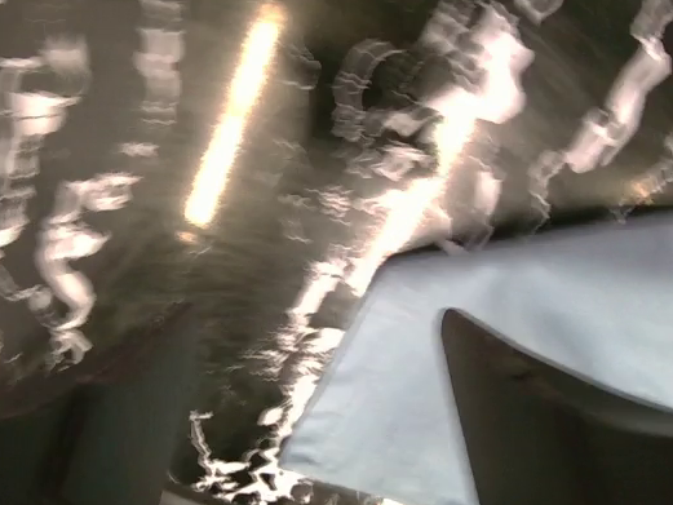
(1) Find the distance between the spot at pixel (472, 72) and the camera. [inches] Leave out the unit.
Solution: 8
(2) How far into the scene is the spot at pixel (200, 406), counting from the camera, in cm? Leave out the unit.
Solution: 29
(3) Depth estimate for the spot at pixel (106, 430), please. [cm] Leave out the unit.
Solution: 9
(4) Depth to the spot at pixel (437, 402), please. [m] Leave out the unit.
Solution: 0.27
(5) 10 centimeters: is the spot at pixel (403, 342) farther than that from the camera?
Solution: Yes
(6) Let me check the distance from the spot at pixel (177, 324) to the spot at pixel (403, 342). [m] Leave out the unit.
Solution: 0.15
